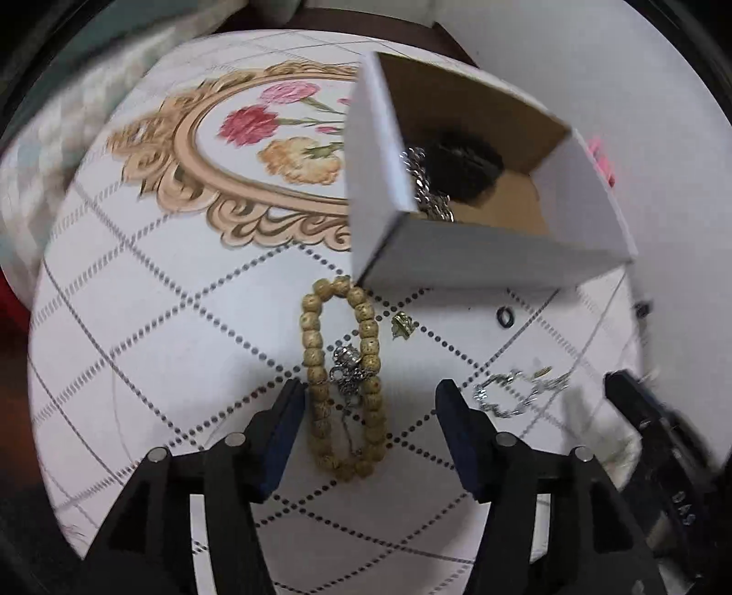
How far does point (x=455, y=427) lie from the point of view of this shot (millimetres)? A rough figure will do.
90 mm.
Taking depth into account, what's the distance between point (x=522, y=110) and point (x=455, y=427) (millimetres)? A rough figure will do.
209 mm.
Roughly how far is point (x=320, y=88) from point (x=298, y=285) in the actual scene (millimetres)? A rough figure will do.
180 mm.
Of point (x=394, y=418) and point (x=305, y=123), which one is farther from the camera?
Point (x=305, y=123).
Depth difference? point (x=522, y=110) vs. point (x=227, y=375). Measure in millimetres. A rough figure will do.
22 mm.
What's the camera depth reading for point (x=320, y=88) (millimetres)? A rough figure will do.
179 mm.
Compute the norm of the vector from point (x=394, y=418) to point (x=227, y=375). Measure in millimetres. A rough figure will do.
85 mm.
